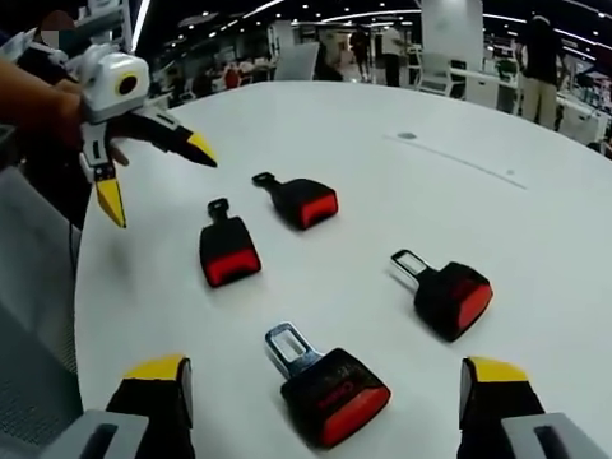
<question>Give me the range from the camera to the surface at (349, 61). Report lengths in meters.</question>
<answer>5.203 m</answer>
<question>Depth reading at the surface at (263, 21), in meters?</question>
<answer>5.142 m</answer>
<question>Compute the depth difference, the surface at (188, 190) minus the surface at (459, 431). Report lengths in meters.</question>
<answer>0.300 m</answer>
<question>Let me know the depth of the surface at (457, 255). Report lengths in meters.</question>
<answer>0.225 m</answer>
